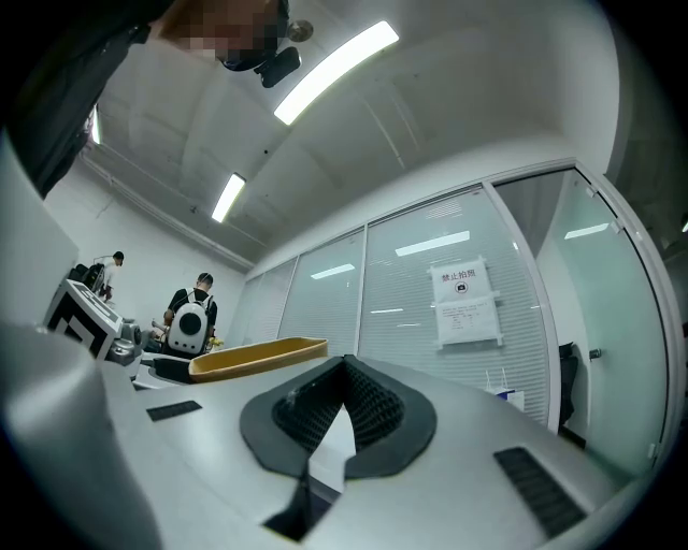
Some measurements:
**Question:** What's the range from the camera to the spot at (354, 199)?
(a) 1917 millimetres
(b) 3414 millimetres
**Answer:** a

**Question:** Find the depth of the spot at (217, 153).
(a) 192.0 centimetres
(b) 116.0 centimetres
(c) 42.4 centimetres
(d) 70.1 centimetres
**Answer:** a

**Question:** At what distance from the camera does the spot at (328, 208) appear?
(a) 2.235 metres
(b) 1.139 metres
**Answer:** a

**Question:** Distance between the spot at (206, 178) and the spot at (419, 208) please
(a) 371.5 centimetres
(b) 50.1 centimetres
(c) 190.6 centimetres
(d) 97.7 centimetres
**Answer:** a

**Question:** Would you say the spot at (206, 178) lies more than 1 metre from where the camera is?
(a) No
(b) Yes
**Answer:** b

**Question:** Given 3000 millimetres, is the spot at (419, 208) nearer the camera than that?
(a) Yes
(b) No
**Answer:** a

